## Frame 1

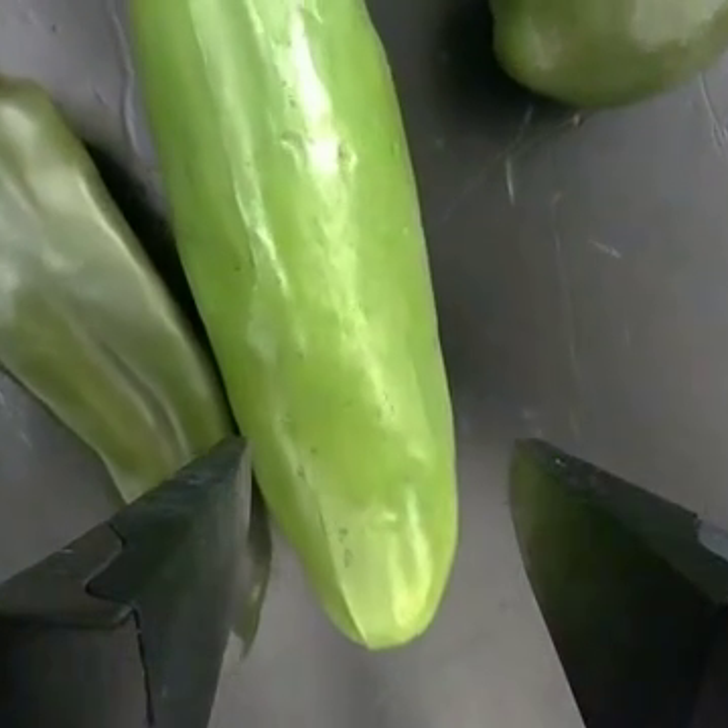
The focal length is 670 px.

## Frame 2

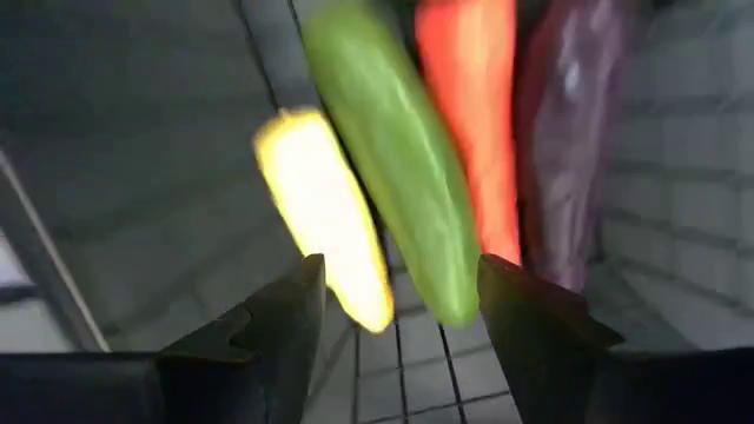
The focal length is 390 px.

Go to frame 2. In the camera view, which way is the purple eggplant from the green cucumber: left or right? right
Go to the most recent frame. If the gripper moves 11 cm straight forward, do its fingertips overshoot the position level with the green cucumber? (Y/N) Y
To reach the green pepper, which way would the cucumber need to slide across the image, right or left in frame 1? left
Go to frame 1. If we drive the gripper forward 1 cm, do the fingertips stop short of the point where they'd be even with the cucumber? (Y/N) Y
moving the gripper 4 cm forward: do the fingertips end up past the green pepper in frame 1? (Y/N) Y
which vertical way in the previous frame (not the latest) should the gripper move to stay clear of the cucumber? down
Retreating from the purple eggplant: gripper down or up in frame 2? down
